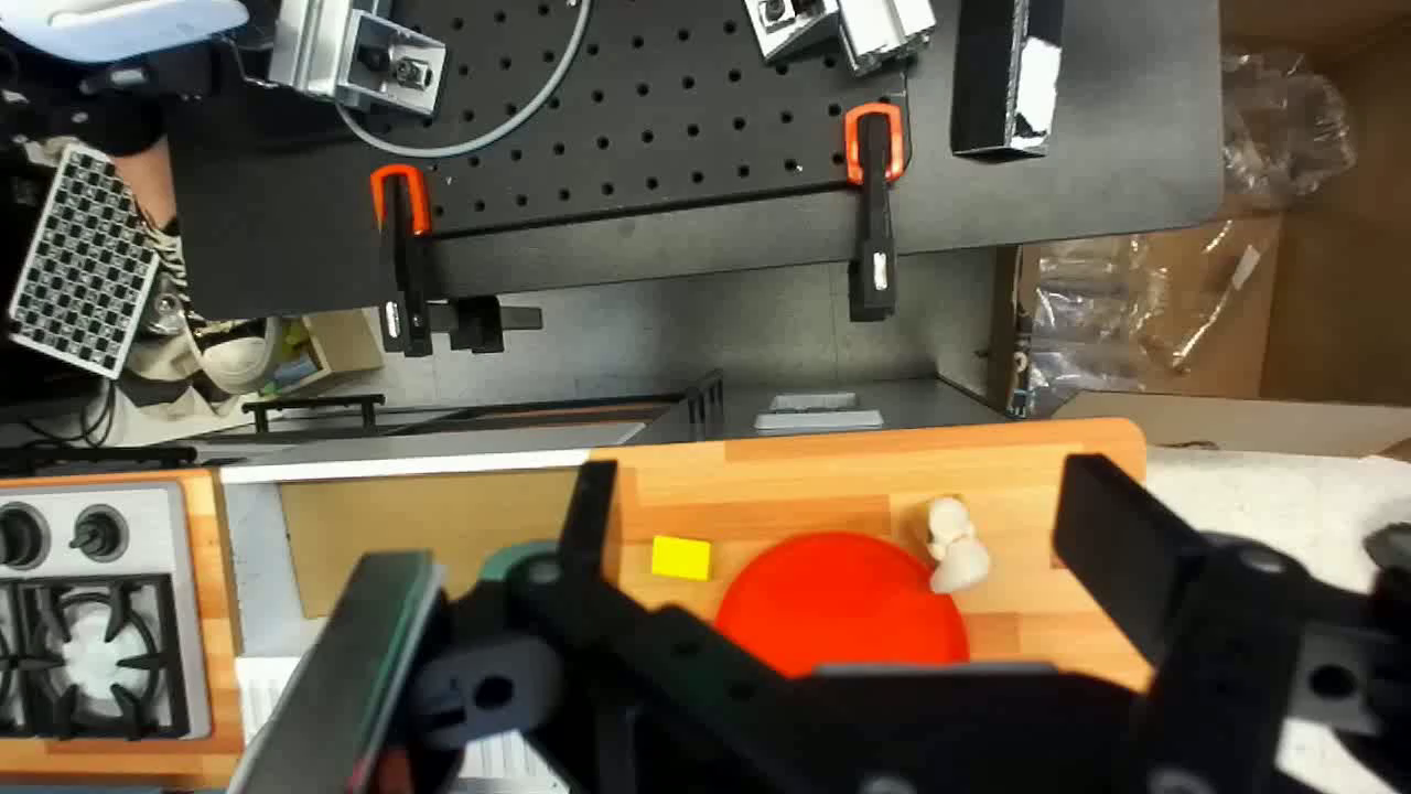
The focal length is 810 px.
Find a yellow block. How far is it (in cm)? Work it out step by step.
Location: (678, 555)
Edge pixels: (652, 554), (709, 562)
Size in pixels = √((709 - 652)² + (562 - 554)²) = 58 px
Actual size ≈ 4.2 cm
Depth = focal length × actual size / size in pixels = 810 × 4.2 / 58 = 58.7 cm
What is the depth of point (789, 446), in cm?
60.1
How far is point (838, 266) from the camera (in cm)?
114.2
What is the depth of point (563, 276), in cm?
48.7
